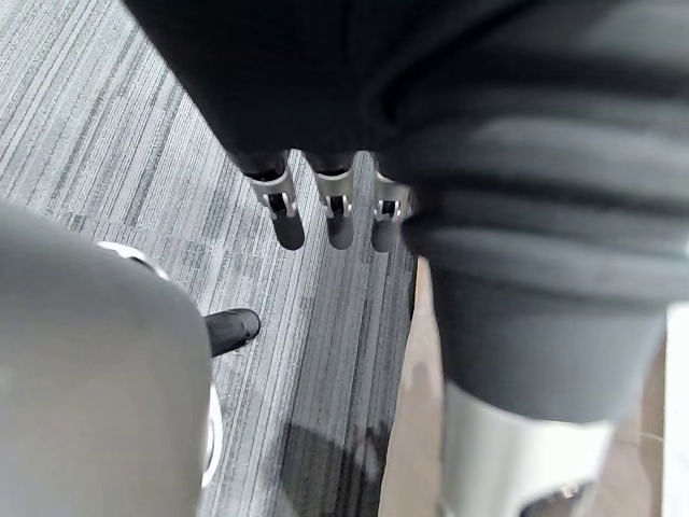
### Ranking the striped grey floor at pixel x=129, y=129 and pixel x=226, y=489 by distance from the camera, which comes out farther?
striped grey floor at pixel x=129, y=129

